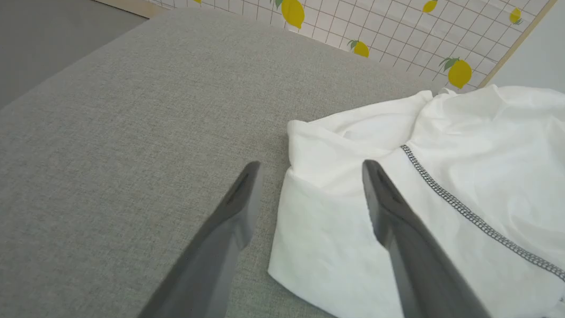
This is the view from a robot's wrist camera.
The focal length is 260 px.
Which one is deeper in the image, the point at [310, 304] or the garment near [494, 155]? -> It's the garment near [494, 155].
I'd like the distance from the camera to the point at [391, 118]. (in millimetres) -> Depth: 256 millimetres.
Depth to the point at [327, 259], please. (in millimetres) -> I'd estimate 168 millimetres.
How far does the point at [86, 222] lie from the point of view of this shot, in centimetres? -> Estimated at 16.3 centimetres.
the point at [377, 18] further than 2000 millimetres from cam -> No
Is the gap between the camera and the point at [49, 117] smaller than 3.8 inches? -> No
